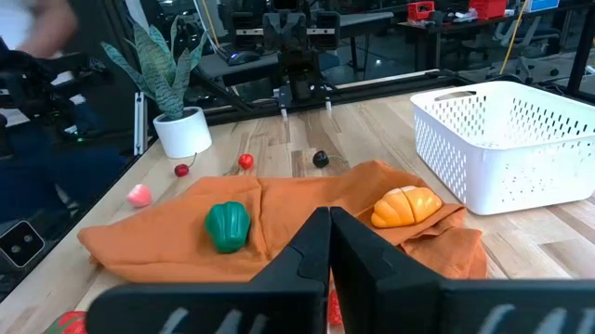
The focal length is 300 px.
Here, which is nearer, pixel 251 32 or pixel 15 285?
pixel 15 285

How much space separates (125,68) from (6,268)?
1.149 feet

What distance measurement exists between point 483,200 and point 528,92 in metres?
0.188

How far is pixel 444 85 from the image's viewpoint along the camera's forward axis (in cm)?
73.5

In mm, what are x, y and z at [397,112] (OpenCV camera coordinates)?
(194, -114, 625)

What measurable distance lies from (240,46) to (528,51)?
4190 mm

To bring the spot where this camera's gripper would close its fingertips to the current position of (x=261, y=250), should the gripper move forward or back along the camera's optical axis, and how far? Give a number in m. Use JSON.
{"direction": "forward", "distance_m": 0.203}

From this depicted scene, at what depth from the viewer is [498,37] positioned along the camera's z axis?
10.674 feet

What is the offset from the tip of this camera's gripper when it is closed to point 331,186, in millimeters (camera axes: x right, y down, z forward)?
(26, 6, 289)

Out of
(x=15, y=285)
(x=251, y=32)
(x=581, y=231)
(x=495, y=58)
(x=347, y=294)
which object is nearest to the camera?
(x=347, y=294)

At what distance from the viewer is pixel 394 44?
3632 millimetres

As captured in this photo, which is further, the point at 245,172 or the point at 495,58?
the point at 495,58

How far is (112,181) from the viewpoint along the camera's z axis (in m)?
0.535

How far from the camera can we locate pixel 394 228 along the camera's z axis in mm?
303

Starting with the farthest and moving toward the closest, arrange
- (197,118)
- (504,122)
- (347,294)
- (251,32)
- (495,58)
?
(495,58) → (197,118) → (251,32) → (504,122) → (347,294)

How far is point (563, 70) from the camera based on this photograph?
3.265m

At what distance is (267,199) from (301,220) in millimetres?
62

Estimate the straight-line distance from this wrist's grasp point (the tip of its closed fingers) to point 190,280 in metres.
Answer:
0.235

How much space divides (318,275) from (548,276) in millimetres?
280

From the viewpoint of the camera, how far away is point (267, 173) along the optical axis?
476 mm

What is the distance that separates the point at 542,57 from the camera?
364.8cm

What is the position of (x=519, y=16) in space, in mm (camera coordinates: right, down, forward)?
(1503, -1059, 2088)

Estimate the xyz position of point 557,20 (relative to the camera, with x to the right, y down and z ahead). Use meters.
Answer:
(2.817, -1.635, 3.331)

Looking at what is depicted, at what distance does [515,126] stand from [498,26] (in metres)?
3.641

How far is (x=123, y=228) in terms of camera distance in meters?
0.340

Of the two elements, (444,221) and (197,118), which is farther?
(197,118)

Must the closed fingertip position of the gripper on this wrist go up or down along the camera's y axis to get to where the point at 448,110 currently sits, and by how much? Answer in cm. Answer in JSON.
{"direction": "up", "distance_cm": 10.2}
